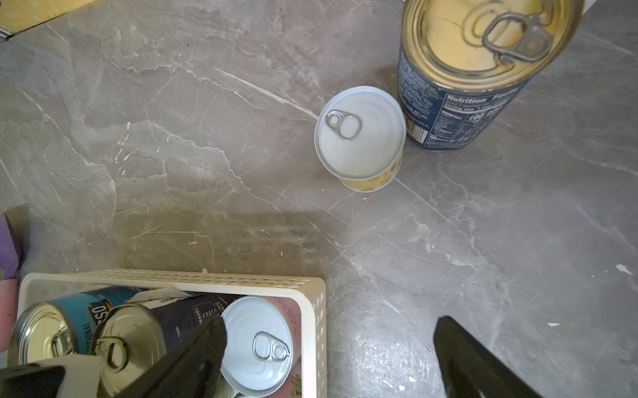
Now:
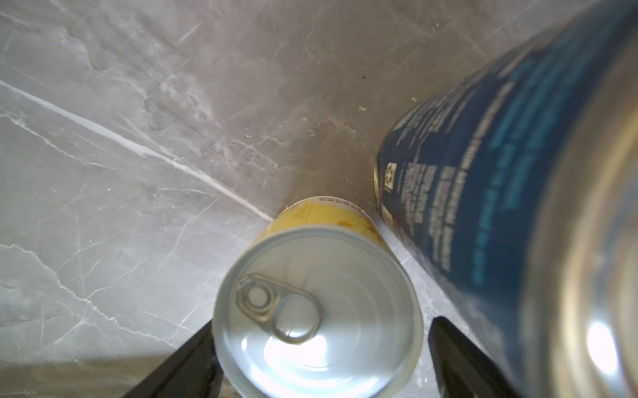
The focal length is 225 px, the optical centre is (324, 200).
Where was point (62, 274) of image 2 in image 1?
[232, 163]
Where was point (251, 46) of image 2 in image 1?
[340, 53]
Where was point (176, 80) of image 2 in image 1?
[304, 70]
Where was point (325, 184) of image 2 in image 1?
hidden
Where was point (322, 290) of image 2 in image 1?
[364, 114]
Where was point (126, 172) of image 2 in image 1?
[274, 111]
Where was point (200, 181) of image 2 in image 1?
[307, 114]
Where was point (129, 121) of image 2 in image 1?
[280, 89]
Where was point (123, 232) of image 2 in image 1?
[265, 140]
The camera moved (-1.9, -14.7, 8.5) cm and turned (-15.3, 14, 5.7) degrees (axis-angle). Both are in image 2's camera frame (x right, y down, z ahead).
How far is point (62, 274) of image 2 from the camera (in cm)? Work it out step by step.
Same point in image 1: (232, 163)
Lens distortion: small
With the camera's turn undone = (232, 163) rotated by (15.3, -14, -5.7) degrees = (139, 100)
Parallax in y = 100 - 274 = -174 px
Pixels from centre = 100 - 200 = -100 px
Depth = (focal length × move down - pixels from centre × move ahead) / parallax = (225 × (-14.7) - (-100) × 8.5) / (-174) = (-3307.5 - (-850)) / (-174) = -2457.5 / (-174) = 14.1 cm
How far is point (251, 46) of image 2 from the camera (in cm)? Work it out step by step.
Same point in image 1: (340, 53)
Lens distortion: small, but non-square pixels can throw off triangulation
Estimated depth ≈ 12.4 cm
